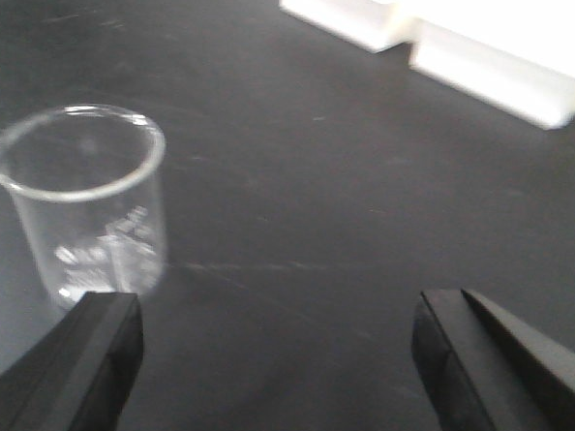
Identify the one closer to the camera: point (53, 412) or point (379, 371).
(1) point (379, 371)
(2) point (53, 412)
2
Along the viewing direction, how far away is point (355, 301)?
(1) 40.8 centimeters
(2) 23.1 centimeters
2
Does point (428, 370) lie beyond 20 centimeters of the camera?
(1) No
(2) Yes
1
Pick the nearer of point (387, 311) and point (287, 145).
(1) point (287, 145)
(2) point (387, 311)
2
Tell me the distance from the viewpoint to point (328, 63).
(1) 82.1 centimeters
(2) 328.4 centimeters
(3) 41.1 centimeters
(4) 164.2 centimeters
3
